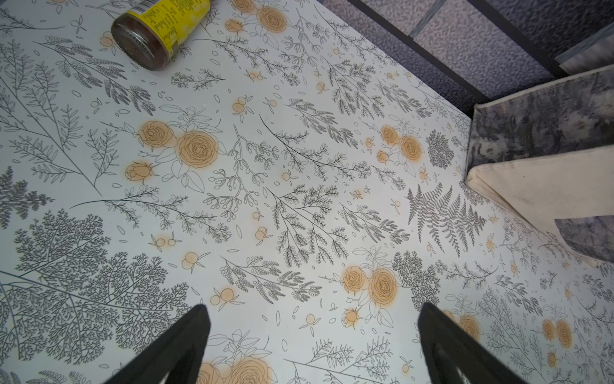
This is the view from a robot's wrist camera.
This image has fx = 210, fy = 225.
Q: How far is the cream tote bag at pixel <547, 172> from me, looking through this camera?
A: 28.2cm
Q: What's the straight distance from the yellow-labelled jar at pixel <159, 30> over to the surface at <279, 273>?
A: 24.8cm
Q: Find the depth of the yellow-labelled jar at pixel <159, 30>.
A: 20.1cm
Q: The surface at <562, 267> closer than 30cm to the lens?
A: No
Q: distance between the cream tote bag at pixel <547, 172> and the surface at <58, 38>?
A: 56.8cm
